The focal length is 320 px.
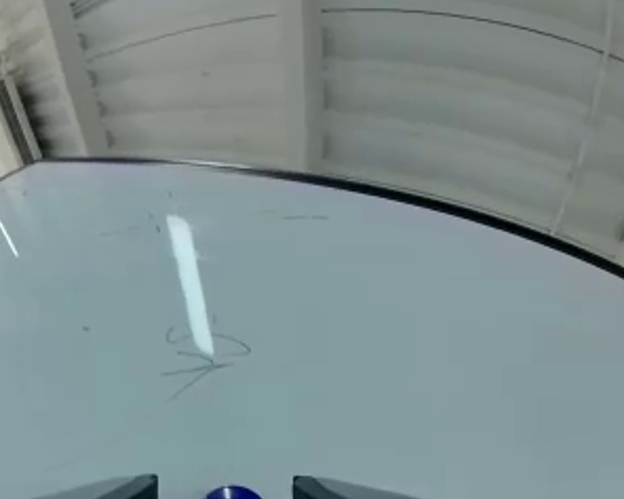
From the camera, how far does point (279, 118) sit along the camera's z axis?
163.5 centimetres

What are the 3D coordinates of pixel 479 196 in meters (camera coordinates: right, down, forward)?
(0.763, -0.257, 1.477)

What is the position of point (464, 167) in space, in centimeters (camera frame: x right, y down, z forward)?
(67.9, -37.6, 144.9)

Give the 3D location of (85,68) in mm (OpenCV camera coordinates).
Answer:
(-1509, -1417, 1876)

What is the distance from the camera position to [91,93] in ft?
6.484

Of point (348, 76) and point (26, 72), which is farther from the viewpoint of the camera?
point (26, 72)

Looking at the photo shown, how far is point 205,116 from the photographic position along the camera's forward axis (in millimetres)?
1788

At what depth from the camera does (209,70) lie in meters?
1.615

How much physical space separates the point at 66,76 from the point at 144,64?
673 millimetres

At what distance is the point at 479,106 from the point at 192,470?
1.564m

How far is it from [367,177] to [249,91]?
2.401ft

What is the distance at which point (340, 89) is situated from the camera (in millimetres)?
1483

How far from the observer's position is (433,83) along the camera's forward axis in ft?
4.370

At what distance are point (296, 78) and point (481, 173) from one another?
2.855ft

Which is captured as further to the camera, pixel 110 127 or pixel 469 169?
pixel 110 127

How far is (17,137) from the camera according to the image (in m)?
2.231

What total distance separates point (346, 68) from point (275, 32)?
35.2 cm

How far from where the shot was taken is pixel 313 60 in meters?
1.298

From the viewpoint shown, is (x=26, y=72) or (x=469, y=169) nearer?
(x=469, y=169)

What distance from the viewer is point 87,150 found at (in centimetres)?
206.9

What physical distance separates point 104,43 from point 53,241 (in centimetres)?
227.0
